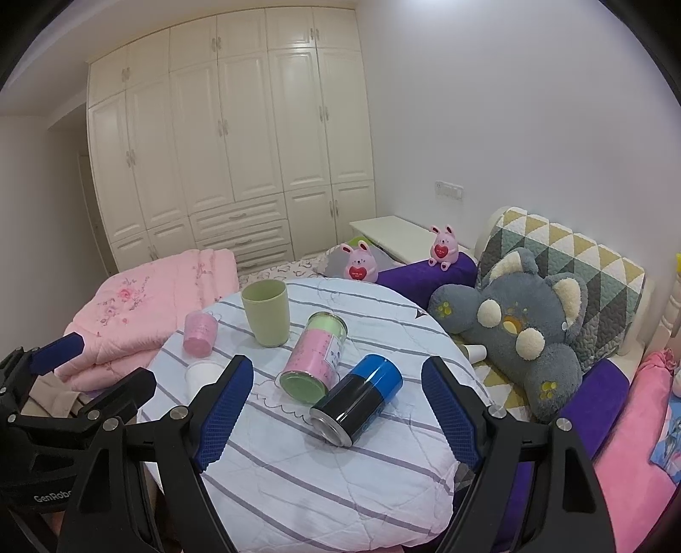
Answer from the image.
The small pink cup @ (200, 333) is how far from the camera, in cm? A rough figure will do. approx. 42 centimetres
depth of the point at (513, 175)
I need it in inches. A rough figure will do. approx. 35 inches
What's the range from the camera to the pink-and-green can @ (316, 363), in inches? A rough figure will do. approx. 13 inches
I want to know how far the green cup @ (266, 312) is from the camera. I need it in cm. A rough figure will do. approx. 41 centimetres
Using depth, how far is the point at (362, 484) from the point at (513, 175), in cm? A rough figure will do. approx. 124 centimetres
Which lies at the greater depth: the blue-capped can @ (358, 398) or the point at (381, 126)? the point at (381, 126)
